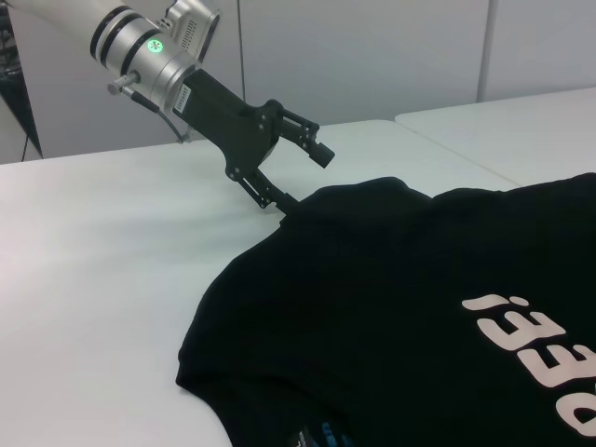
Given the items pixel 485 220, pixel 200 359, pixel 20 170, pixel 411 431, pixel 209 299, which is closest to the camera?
pixel 411 431

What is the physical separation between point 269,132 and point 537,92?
2.278 ft

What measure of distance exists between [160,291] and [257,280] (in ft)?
0.26

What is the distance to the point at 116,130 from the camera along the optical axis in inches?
35.94

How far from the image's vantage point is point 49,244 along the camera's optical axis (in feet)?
1.73

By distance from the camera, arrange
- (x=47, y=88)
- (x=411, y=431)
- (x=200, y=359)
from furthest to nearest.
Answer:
(x=47, y=88) > (x=200, y=359) > (x=411, y=431)

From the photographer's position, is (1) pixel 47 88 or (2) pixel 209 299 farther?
(1) pixel 47 88

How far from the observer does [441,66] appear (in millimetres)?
929

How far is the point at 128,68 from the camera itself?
0.47 m

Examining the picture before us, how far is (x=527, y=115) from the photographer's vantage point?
2.859 ft

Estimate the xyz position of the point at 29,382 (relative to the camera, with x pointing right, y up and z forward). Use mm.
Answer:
(-176, -101, 364)

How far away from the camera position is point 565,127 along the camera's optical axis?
2.665 feet

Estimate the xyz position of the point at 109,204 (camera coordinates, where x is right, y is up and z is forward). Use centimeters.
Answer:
(-20.7, 2.2, 60.5)

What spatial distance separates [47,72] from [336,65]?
1.427 ft

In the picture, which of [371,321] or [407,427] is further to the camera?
[371,321]

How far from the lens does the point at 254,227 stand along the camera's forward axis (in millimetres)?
548

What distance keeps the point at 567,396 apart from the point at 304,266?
210 mm

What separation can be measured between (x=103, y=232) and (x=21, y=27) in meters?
0.45

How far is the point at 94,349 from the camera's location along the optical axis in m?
0.39

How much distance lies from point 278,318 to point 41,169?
0.44 metres

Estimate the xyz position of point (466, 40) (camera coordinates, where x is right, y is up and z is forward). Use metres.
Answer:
(0.262, 0.299, 0.920)

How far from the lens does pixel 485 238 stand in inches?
19.42
